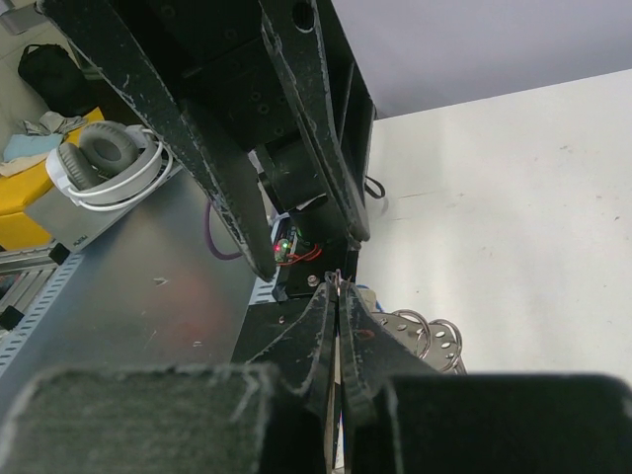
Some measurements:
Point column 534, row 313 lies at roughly 37cm from the camera.
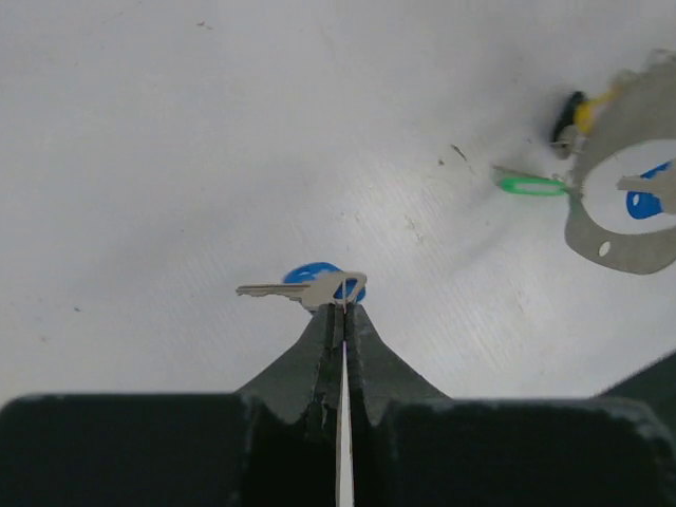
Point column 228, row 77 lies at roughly 34cm from the camera.
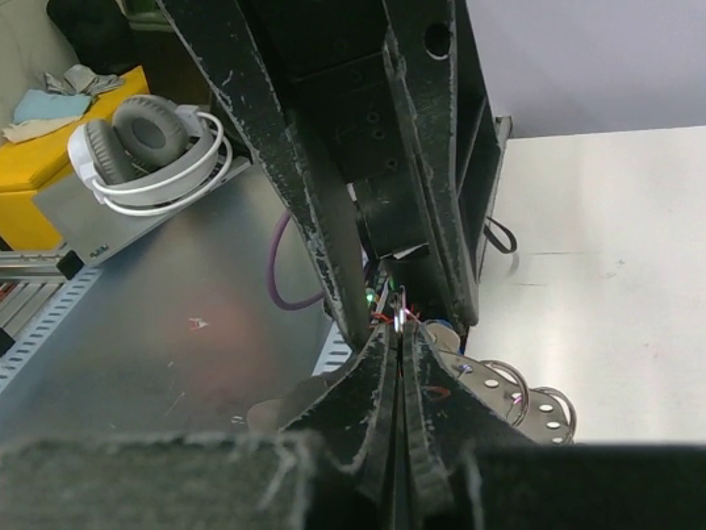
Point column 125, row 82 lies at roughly 260cm from the camera.
